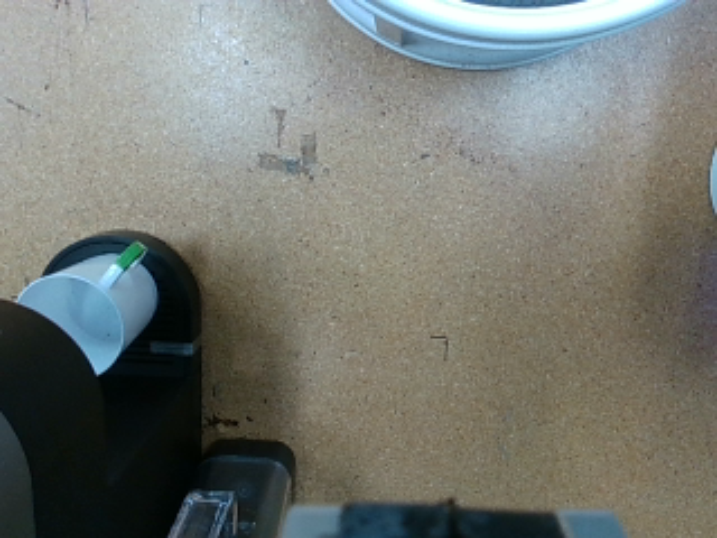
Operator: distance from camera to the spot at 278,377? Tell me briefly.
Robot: The range from the camera to the spot at 278,377 is 57.0 centimetres.
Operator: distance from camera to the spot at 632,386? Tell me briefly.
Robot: The range from the camera to the spot at 632,386 is 56.4 centimetres.
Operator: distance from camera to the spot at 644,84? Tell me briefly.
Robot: The range from the camera to the spot at 644,84 is 51.1 centimetres.
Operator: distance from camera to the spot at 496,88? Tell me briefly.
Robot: The range from the camera to the spot at 496,88 is 51.4 centimetres.
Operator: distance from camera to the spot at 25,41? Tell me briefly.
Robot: The range from the camera to the spot at 25,41 is 51.4 centimetres.
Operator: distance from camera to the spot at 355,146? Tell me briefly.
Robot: The range from the camera to the spot at 355,146 is 52.6 centimetres.
